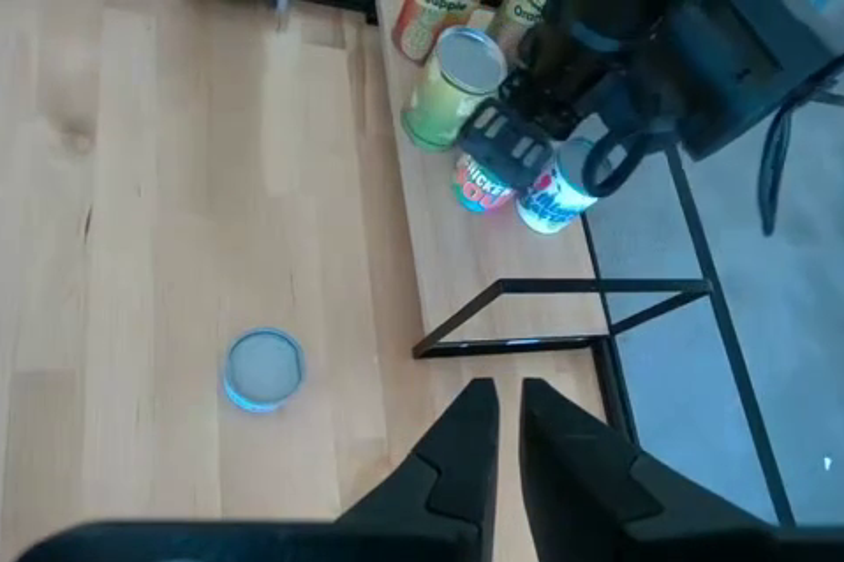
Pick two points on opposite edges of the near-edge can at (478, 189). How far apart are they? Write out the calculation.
Actual span ≈ 5.3 cm
Edges: (455, 172), (499, 205)
Span in pixels = √((499 - 455)² + (205 - 172)²) = 55 px
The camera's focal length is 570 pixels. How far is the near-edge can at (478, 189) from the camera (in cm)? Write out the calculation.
Distance from the camera = focal length × actual span / span in pixels = 570 × 5.3 / 55 = 54.9 cm
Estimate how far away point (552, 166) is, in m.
0.530
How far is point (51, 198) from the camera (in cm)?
46.9
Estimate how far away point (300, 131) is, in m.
0.579
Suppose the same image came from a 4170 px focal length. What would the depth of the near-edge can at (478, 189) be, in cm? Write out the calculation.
Distance from the camera = focal length × actual span / span in pixels = 4170 × 5.3 / 55 = 401.8 cm
